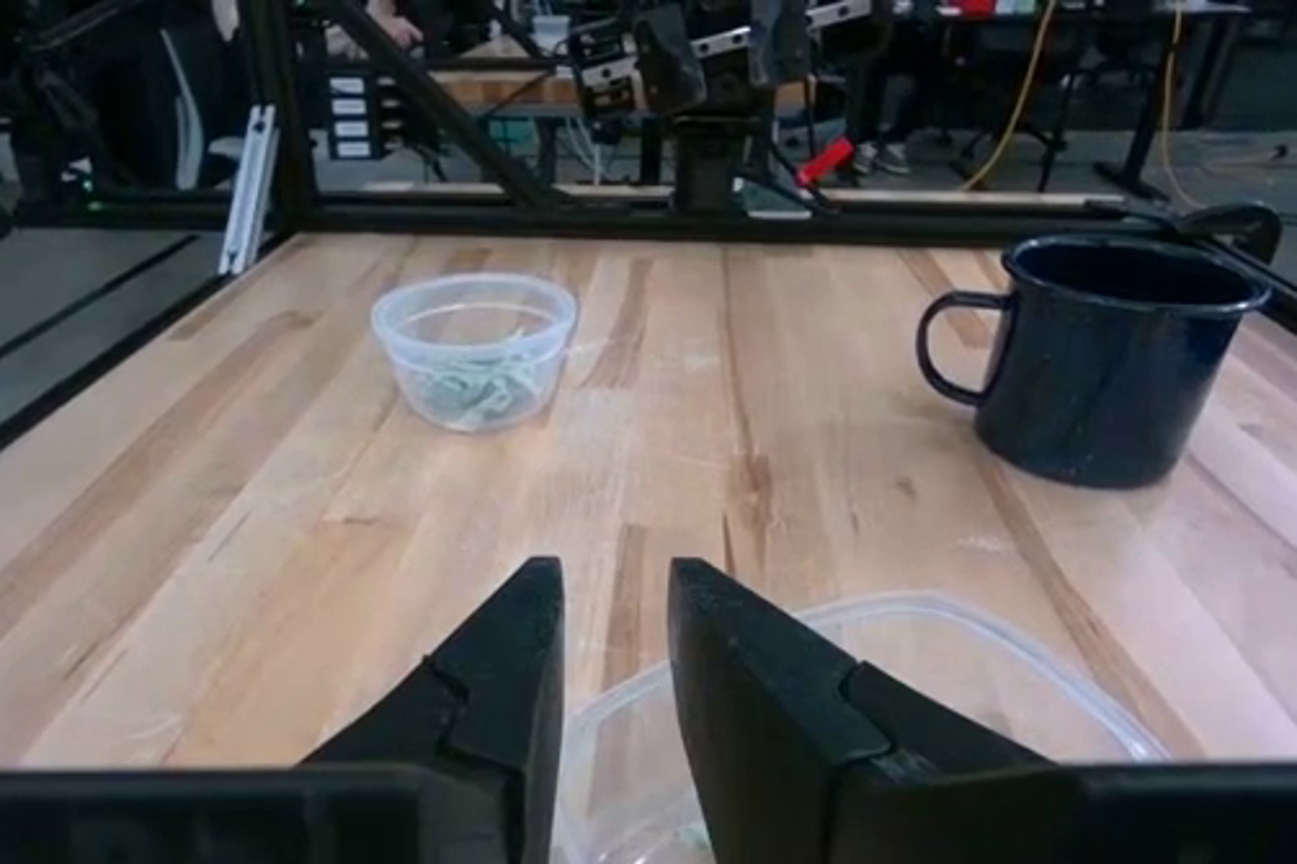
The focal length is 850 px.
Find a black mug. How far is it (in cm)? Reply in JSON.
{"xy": [1099, 362], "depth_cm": 36.6}
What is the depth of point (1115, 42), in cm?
326.3
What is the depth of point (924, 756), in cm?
6.1
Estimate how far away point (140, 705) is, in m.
0.29
